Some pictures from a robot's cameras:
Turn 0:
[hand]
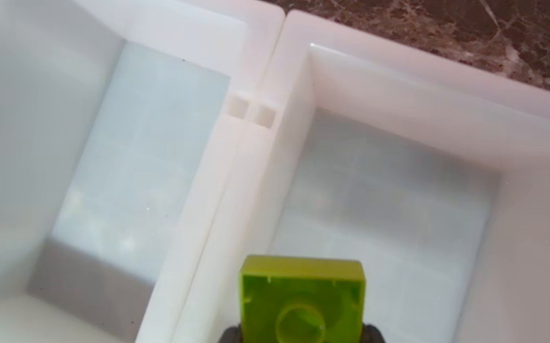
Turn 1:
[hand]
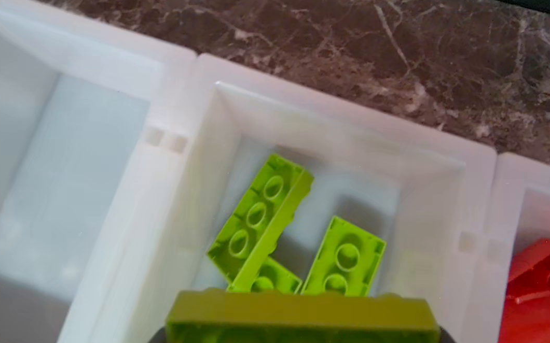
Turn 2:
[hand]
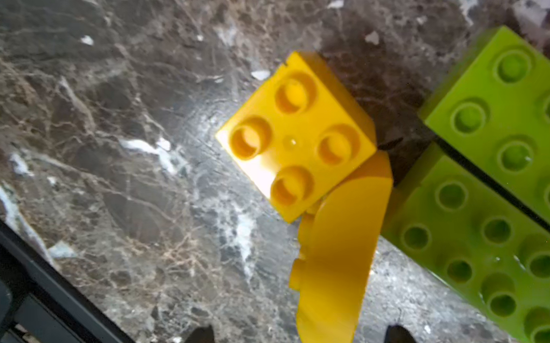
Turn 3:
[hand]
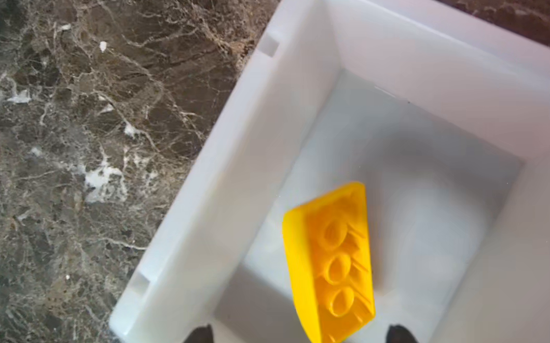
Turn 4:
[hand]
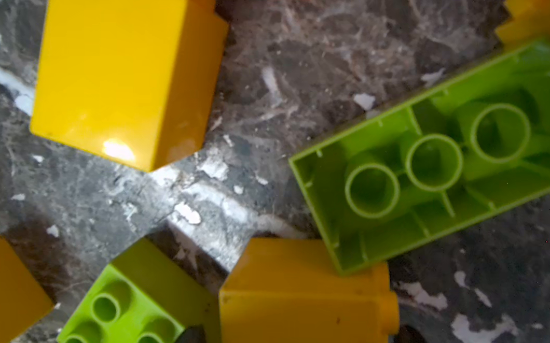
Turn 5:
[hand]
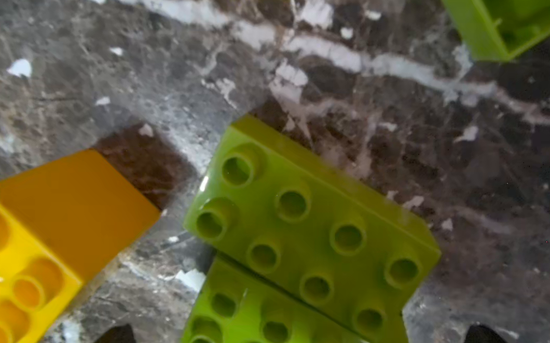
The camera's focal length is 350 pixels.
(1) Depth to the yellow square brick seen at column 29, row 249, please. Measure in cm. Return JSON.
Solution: {"estimate_cm": 8.7}
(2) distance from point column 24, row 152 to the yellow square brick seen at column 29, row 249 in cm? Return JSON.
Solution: {"estimate_cm": 5.3}
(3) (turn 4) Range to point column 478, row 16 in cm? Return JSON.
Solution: {"estimate_cm": 9.2}
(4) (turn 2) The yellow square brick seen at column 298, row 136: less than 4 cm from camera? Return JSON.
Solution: {"estimate": false}
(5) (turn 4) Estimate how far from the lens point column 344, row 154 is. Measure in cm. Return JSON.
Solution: {"estimate_cm": 9.0}
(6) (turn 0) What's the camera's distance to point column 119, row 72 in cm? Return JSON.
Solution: {"estimate_cm": 20.7}
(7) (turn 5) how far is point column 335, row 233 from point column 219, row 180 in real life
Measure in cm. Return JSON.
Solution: {"estimate_cm": 3.3}
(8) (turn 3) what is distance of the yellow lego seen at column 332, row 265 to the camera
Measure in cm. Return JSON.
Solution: {"estimate_cm": 14.3}
